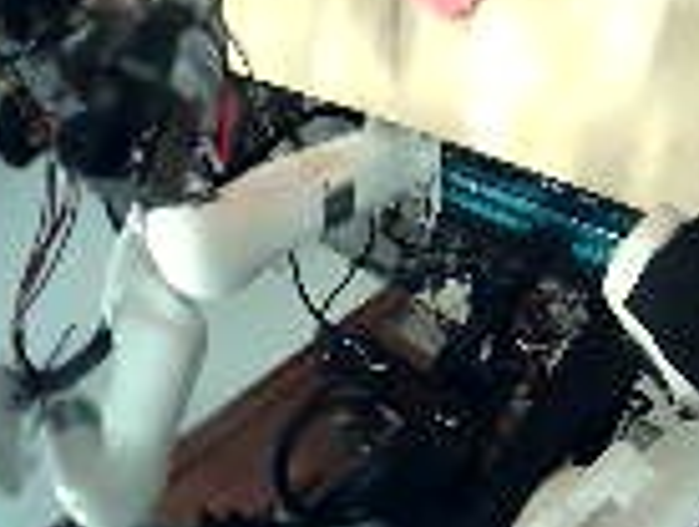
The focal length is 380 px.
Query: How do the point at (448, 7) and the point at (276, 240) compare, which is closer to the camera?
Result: point at (448, 7)
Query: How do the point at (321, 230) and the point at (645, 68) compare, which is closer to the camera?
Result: point at (645, 68)
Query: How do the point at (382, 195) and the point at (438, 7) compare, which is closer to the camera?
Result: point at (438, 7)
